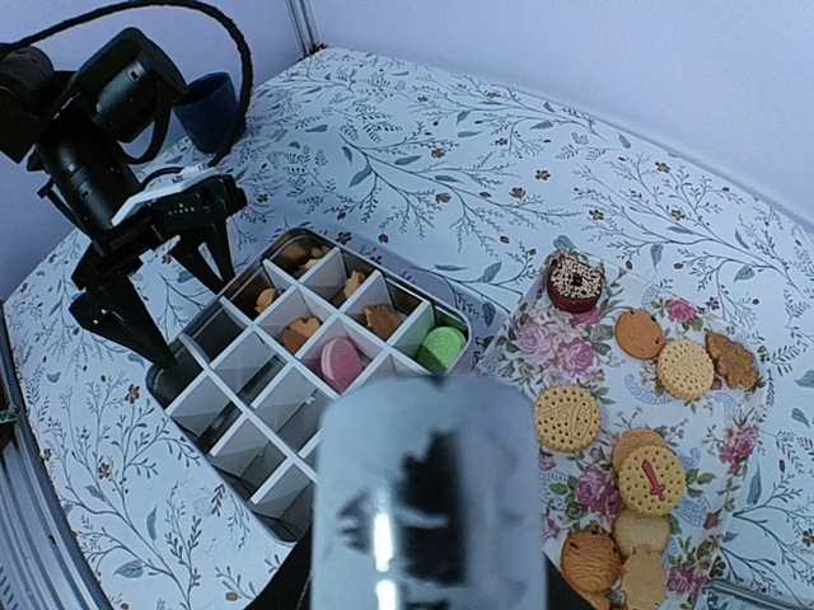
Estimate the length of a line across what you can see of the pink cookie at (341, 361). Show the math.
Physical size ≈ 3.0 cm
Edges: (324, 379), (355, 348)
Apparent size = √((355 - 324)² + (379 - 348)²) = 44 px
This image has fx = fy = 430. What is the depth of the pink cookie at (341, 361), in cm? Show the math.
Distance from the camera = focal length · physical size / apparent size = 430 · 3.0 / 44 = 29.3 cm
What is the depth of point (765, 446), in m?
0.238
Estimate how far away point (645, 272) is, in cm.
33.9
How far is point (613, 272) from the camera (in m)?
0.328
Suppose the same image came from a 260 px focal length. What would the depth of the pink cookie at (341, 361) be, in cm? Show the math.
Distance from the camera = focal length · physical size / apparent size = 260 · 3.0 / 44 = 17.7 cm
